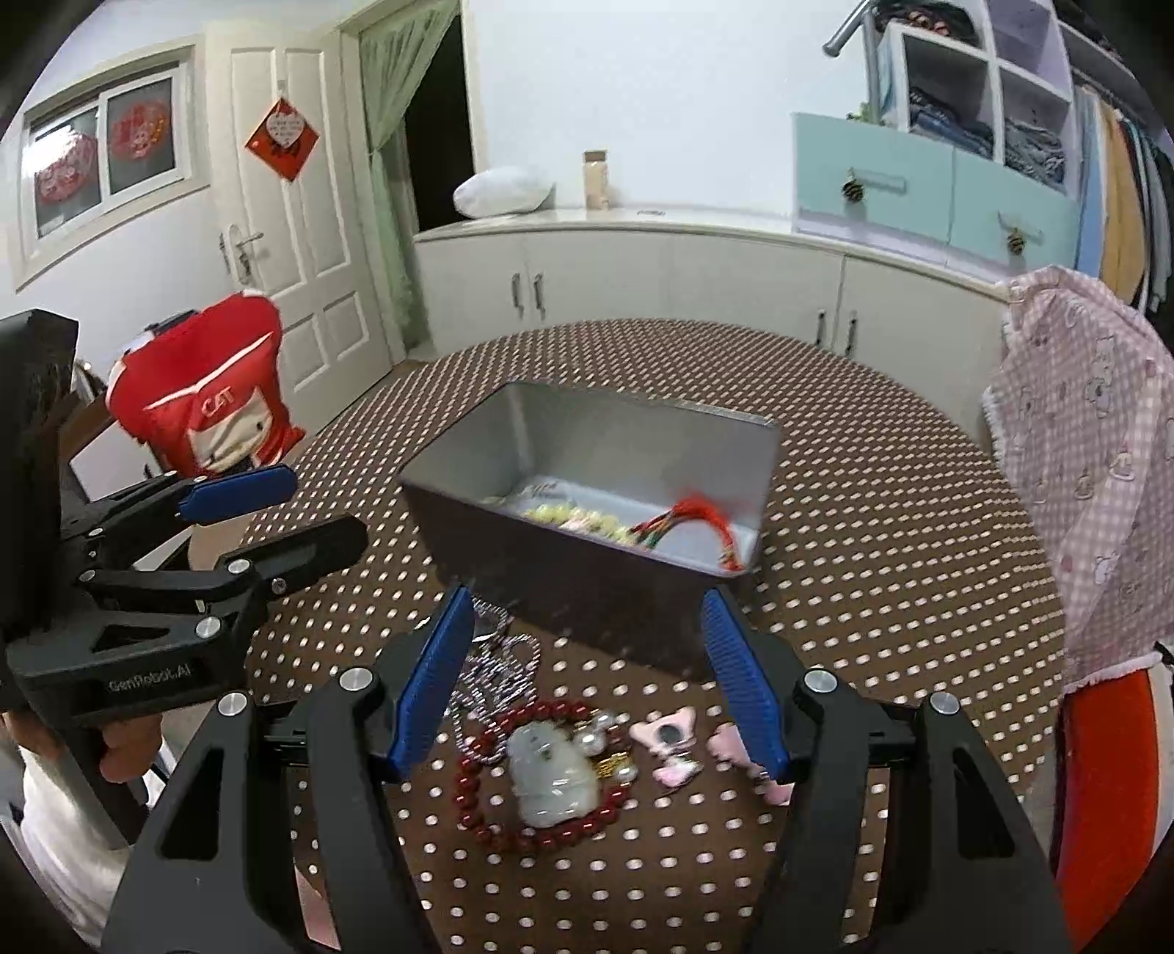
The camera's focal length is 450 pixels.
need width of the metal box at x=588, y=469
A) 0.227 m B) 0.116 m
B
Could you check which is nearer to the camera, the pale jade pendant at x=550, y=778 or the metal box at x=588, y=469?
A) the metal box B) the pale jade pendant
B
